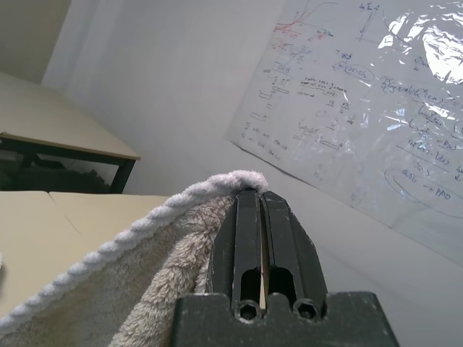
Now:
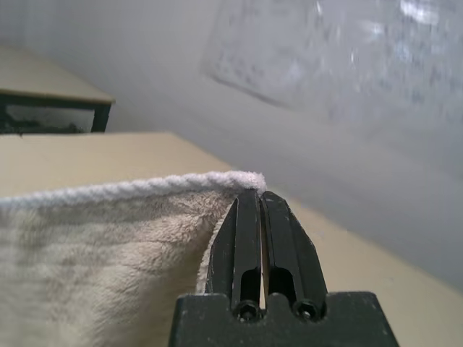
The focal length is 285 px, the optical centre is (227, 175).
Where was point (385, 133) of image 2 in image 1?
[408, 222]
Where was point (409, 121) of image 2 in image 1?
[435, 214]
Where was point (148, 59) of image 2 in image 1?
[176, 120]
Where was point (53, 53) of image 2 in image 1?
[89, 104]
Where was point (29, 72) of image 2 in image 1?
[65, 122]
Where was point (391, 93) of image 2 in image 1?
[415, 183]
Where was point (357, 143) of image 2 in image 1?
[379, 229]
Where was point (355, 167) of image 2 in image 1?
[376, 254]
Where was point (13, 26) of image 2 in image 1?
[59, 78]
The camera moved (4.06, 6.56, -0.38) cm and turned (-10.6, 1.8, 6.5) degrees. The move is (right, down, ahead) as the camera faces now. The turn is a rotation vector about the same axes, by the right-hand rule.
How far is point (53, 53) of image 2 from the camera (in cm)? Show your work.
In image 1: (89, 104)
Lens distortion: small
Corrected for the turn = (89, 104) rotated by (10.6, -1.8, -6.5) degrees = (58, 61)
Parallax in y = 61 − 53 = 8 px, too small to triangulate
Depth by eye ≈ 187.8 cm
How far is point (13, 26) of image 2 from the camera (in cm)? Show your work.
In image 1: (59, 78)
Lens distortion: small
Corrected for the turn = (59, 78) rotated by (10.6, -1.8, -6.5) degrees = (18, 35)
Parallax in y = 35 − 26 = 9 px, too small to triangulate
Depth by eye ≈ 175.6 cm
